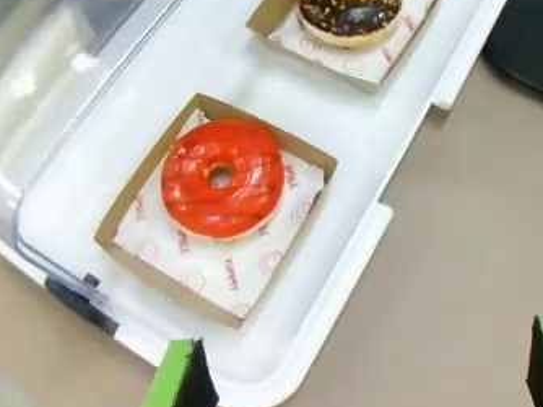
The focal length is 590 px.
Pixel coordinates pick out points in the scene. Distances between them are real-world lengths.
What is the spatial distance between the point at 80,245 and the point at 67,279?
121 millimetres

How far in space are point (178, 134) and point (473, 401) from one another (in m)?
0.30

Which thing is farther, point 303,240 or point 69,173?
point 69,173

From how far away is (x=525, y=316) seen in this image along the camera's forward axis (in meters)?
0.41

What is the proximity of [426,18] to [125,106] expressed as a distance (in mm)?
272

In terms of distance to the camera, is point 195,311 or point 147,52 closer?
point 195,311

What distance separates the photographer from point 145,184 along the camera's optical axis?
0.46m

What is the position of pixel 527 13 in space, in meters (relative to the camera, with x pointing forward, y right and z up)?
(0.501, 0.241, 0.179)

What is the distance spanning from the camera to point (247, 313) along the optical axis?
42.1cm

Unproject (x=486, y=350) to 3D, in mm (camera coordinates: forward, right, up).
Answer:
(400, 154, -109)

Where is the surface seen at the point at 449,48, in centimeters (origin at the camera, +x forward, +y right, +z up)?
(48.4, 15.4, 13.5)

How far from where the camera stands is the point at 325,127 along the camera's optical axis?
0.47m

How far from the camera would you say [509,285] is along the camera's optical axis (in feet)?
1.36

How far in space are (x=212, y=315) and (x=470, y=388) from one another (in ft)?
0.63

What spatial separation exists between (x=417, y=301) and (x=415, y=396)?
0.07 meters

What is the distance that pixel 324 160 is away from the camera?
43.6 centimetres

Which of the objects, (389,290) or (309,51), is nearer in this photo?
(389,290)

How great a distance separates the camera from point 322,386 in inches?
15.95

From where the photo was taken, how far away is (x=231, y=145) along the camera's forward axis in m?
0.43

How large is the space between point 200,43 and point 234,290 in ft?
0.73

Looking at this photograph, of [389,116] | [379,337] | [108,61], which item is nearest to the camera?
[108,61]

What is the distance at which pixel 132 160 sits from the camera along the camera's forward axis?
476mm

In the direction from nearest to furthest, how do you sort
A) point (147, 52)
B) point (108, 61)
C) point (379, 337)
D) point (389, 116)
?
point (108, 61), point (379, 337), point (389, 116), point (147, 52)
